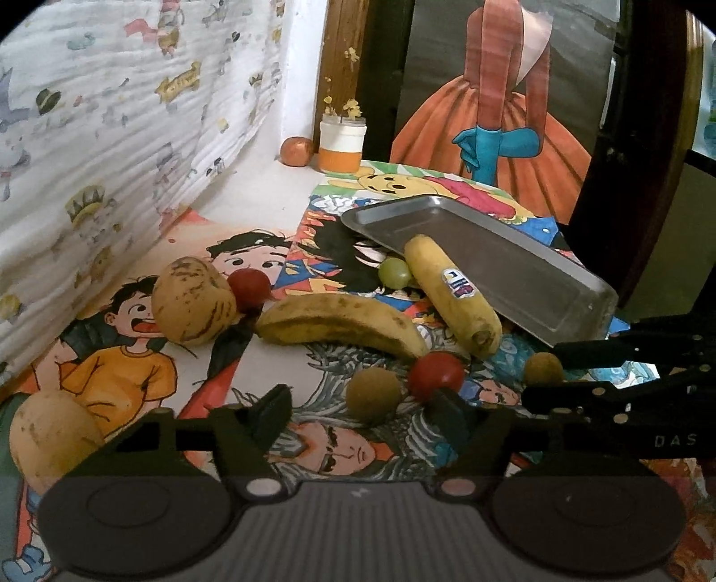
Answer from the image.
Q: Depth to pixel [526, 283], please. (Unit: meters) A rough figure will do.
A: Approx. 0.32 meters
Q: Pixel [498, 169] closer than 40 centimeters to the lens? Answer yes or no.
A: No
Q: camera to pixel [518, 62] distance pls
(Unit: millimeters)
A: Approx. 620 millimeters
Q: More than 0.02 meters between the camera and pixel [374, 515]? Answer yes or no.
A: Yes
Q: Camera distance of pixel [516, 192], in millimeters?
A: Approx. 848 millimeters
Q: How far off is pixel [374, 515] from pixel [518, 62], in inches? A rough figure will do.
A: Approx. 39 inches
